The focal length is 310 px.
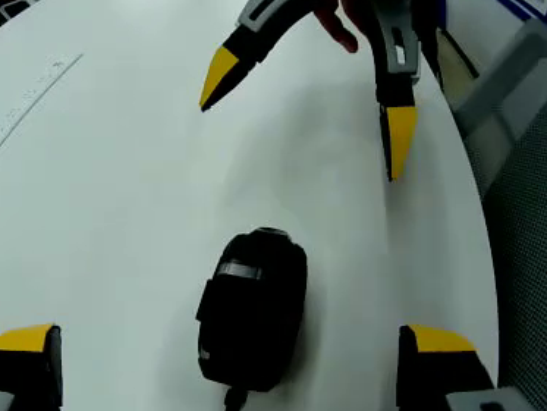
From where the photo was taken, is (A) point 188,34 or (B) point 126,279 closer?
(B) point 126,279

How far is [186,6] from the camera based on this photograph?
0.519 meters

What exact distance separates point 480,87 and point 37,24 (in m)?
0.982

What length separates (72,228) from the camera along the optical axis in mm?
228

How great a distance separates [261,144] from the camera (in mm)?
295

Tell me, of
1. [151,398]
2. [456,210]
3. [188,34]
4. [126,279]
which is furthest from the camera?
[188,34]

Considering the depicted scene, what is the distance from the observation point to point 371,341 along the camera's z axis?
196 millimetres

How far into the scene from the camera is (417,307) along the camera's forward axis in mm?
211

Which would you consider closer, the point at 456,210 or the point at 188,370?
the point at 188,370

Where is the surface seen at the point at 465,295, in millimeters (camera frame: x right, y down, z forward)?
(162, 76, 215)

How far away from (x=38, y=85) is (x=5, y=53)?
319 millimetres

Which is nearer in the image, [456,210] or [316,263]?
[316,263]

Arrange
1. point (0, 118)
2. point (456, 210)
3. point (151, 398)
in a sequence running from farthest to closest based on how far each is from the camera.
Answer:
1. point (0, 118)
2. point (456, 210)
3. point (151, 398)

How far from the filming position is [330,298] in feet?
0.700

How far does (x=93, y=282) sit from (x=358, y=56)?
1.450 ft

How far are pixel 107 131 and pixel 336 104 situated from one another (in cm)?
26.0

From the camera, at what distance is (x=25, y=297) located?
18.7cm

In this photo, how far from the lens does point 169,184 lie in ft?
0.857

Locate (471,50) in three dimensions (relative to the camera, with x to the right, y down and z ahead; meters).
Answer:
(1.752, -1.282, 2.024)

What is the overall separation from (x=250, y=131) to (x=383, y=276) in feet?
0.613

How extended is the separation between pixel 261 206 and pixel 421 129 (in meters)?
0.215

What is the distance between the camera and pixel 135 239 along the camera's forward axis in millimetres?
228

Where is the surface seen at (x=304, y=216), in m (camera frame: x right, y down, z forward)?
(0.025, 0.009, 0.252)
